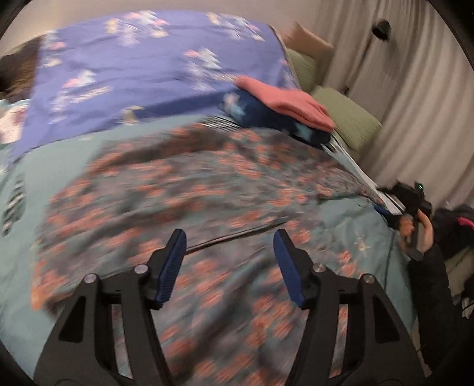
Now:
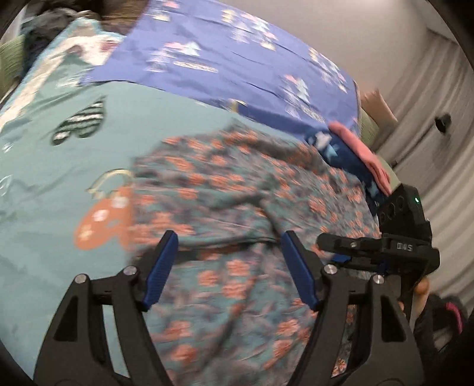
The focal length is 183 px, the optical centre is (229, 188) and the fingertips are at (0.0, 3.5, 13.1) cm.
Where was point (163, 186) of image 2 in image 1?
[48, 248]
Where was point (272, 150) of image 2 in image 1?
[143, 155]
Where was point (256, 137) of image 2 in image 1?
[123, 151]
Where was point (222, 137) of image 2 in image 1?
[87, 172]
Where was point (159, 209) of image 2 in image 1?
[45, 270]
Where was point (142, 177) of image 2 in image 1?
[41, 243]
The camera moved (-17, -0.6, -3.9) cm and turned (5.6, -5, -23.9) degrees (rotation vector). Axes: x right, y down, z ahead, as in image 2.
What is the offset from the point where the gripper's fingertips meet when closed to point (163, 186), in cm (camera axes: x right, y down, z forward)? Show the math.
Same point in image 1: (48, 248)
Lens distortion: too large to triangulate
Estimated depth ~ 21.2 cm
Right of the camera ~ -8.0 cm
Down from the camera ~ -0.2 cm
Offset = (right, down, depth) - fingertips = (-8.0, -0.2, 21.2) - (0.0, 3.5, 13.1) = (-8.0, -3.7, 8.1) cm
Is that point where the fingertips would close? no
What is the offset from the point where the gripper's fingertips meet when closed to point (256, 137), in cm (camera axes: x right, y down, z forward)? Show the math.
Same point in image 1: (123, 151)
Lens distortion: too large to triangulate
Estimated depth ~ 32.1 cm
Right of the camera ~ 5.1 cm
Down from the camera ~ -9.2 cm
Offset = (right, down, depth) - fingertips = (5.1, -9.2, 32.1) - (0.0, 3.5, 13.1) = (5.1, -12.7, 19.0) cm
Is that point where the fingertips would close? no
